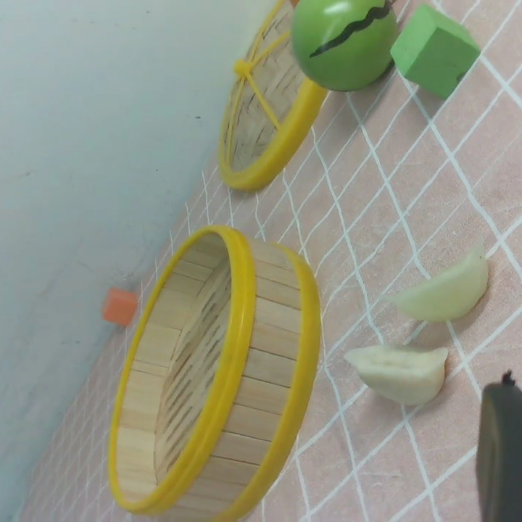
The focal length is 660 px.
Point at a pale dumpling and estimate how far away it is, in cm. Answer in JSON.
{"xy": [402, 370], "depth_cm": 33.0}
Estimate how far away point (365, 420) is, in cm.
37.7
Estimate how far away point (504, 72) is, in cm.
36.4
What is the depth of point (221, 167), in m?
0.694
